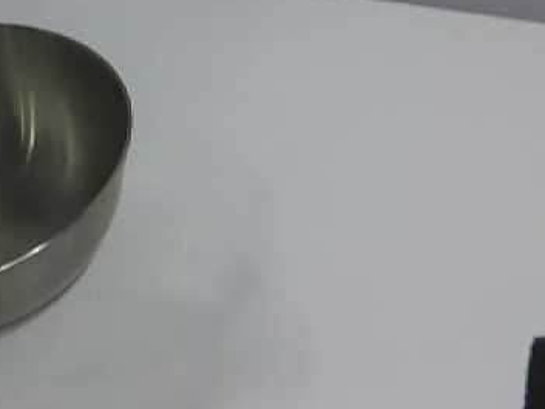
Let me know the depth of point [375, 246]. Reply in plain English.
Its depth is about 50 cm.

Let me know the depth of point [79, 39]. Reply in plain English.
Its depth is about 65 cm.

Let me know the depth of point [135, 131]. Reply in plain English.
Its depth is about 57 cm.

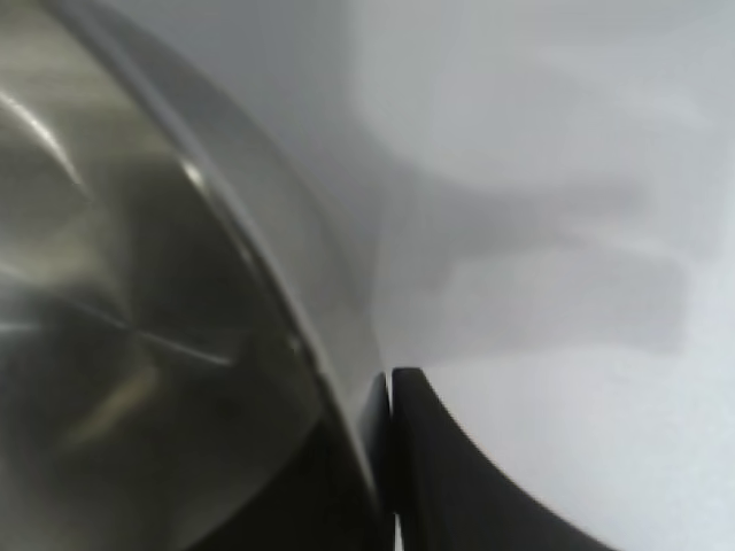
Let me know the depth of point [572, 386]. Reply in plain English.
Its depth is about 17 cm.

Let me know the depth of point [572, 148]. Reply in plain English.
Its depth is about 16 cm.

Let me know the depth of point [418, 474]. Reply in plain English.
Its depth is about 8 cm.

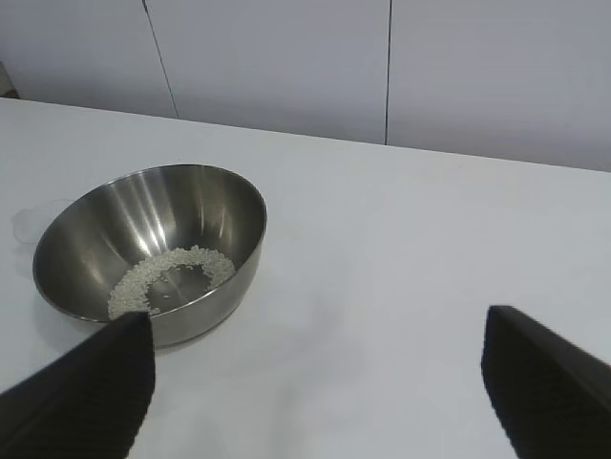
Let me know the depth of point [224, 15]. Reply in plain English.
Its depth is about 73 cm.

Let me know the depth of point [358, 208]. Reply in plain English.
Its depth is about 62 cm.

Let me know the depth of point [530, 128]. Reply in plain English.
Its depth is about 69 cm.

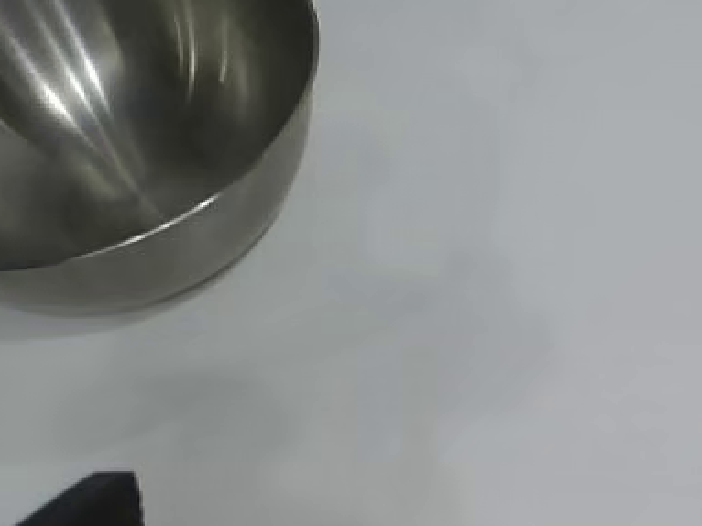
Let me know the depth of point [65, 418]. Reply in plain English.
Its depth is about 41 cm.

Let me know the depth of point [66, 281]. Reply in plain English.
Its depth is about 38 cm.

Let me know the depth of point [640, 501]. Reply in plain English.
Its depth is about 36 cm.

